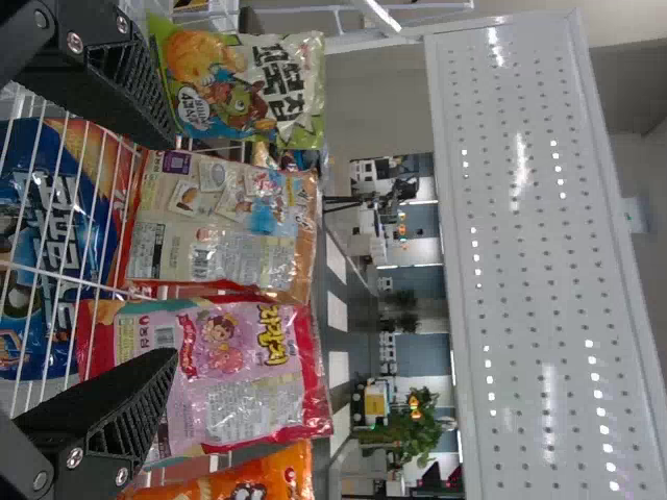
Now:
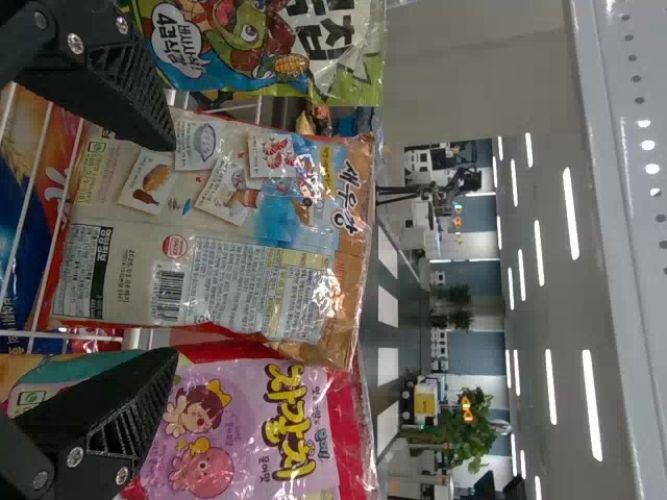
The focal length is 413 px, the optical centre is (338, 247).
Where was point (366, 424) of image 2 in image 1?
[316, 339]
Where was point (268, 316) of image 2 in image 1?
[260, 273]
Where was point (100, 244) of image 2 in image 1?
[157, 234]
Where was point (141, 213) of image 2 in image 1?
[182, 215]
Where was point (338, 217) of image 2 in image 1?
[297, 217]
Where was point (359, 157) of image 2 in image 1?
[308, 183]
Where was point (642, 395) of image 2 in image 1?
[458, 307]
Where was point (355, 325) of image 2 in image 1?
[309, 279]
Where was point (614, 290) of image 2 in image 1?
[447, 254]
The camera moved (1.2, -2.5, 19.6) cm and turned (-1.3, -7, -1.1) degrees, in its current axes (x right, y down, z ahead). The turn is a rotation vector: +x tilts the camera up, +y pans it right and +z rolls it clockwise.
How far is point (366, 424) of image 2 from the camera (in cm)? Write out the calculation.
Match in image 1: (316, 339)
Lens distortion: small
Corrected for the turn = (316, 339) rotated by (1.3, 7, 1.1) degrees = (365, 329)
Shift in y = 329 - 424 = -95 px
Pixels from centre = 329 - 247 = 82 px
Depth = (focal length × move down - pixels from centre × move ahead) / shift = (413 × (-2.5) - 82 × 19.6) / (-95) = (-1032.5 - 1607.2) / (-95) = -2639.7 / (-95) = 27.8 cm
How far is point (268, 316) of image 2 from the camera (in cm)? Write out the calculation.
Match in image 1: (260, 273)
Lens distortion: small
Corrected for the turn = (260, 273) rotated by (1.3, 7, 1.1) degrees = (311, 262)
Shift in y = 262 - 316 = -54 px
Pixels from centre = 262 - 247 = 15 px
Depth = (focal length × move down - pixels from centre × move ahead) / shift = (413 × (-2.5) - 15 × 19.6) / (-54) = (-1032.5 - 294) / (-54) = -1326.5 / (-54) = 24.6 cm
